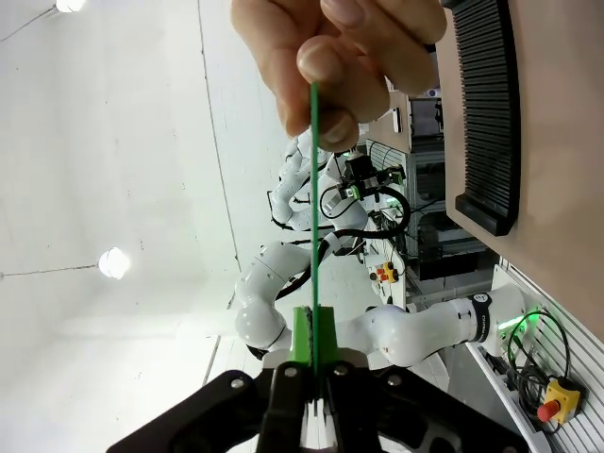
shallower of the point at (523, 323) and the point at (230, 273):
point at (523, 323)
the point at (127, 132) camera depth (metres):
4.7
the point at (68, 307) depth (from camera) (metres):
4.9
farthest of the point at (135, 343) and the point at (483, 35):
point at (135, 343)
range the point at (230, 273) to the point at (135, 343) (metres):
2.0
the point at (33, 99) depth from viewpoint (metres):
4.1
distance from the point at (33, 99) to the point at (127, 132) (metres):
2.1
